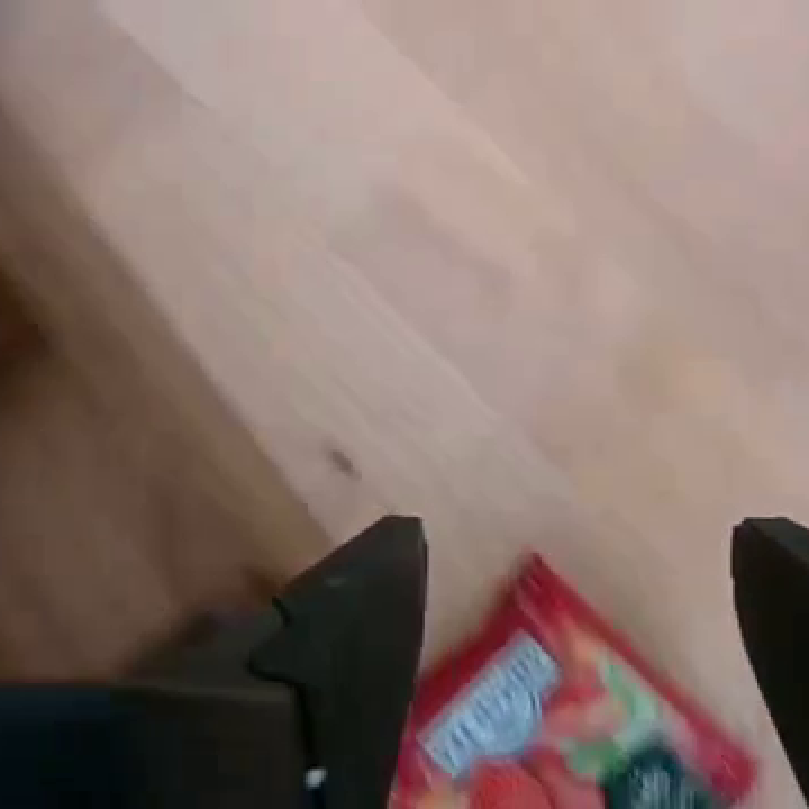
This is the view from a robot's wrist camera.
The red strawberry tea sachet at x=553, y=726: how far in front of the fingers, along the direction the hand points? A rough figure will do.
approx. 3cm

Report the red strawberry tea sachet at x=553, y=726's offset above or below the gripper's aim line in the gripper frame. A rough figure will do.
down by 7cm

